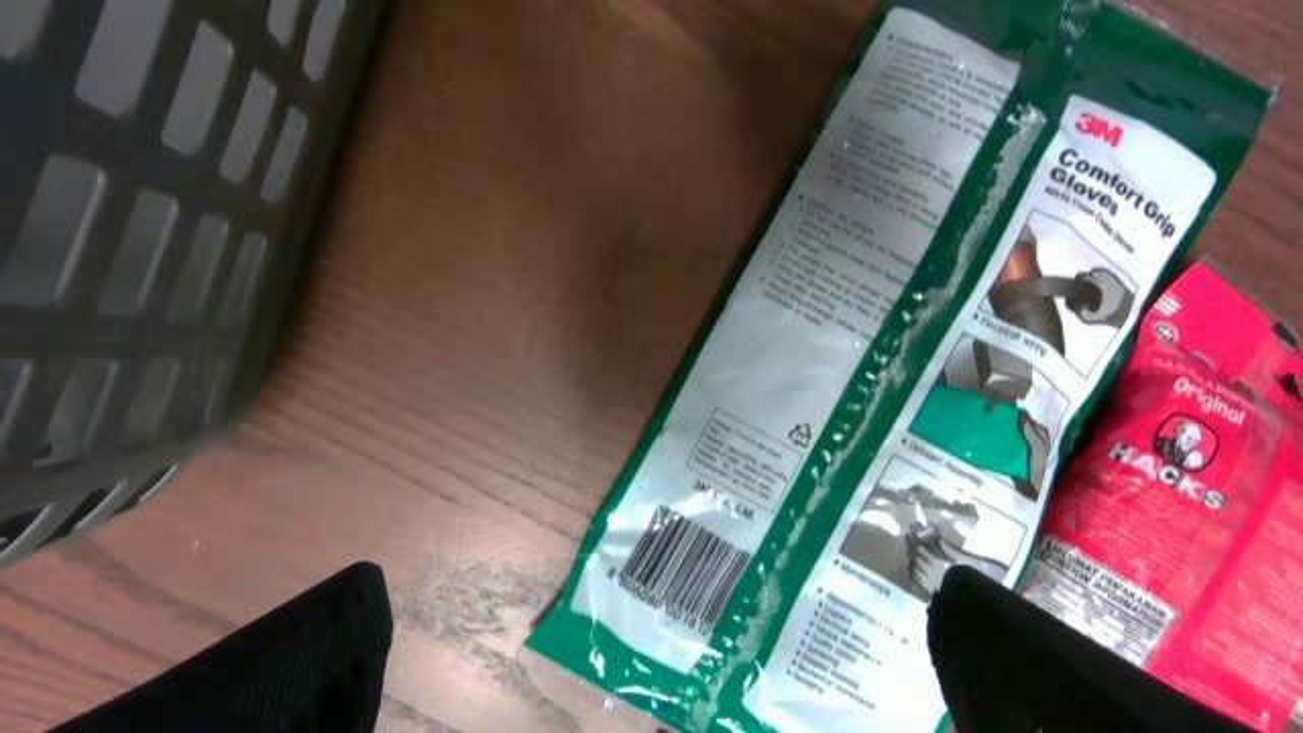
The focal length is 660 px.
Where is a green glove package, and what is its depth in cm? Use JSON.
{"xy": [1029, 143], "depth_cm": 22.5}
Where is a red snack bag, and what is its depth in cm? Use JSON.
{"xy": [1165, 571], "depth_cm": 20.9}
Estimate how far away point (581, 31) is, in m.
0.241
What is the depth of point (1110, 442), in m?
0.222
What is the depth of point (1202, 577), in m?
0.208
